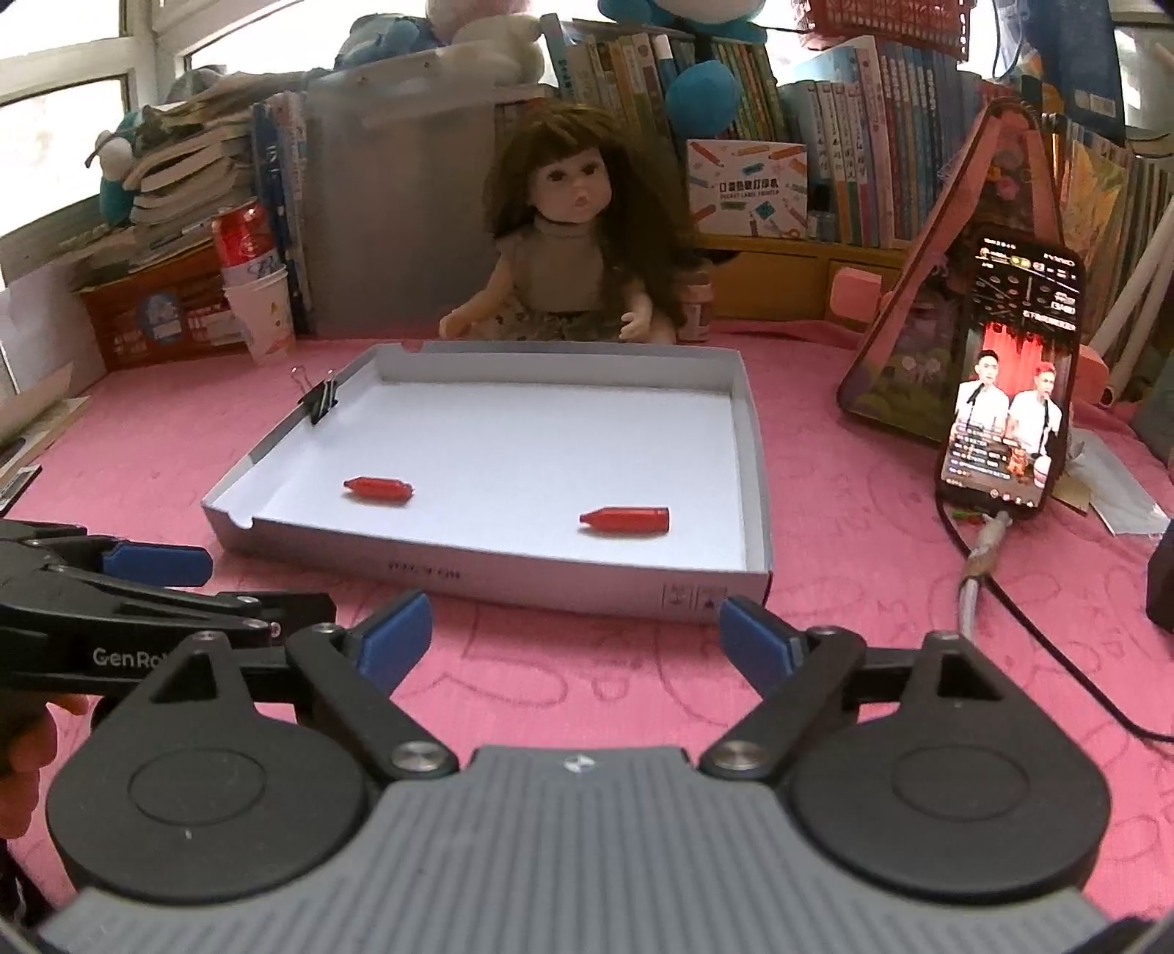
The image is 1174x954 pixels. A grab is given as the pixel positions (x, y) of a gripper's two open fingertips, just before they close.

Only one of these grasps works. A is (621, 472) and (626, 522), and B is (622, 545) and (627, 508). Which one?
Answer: B

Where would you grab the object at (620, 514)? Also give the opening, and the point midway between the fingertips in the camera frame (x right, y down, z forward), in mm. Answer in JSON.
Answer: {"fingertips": [[542, 534], [704, 516]], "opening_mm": 87, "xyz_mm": [22, 30, 286]}

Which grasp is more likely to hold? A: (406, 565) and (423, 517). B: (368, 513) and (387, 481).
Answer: B

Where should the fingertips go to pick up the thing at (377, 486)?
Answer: [[330, 495], [431, 499]]

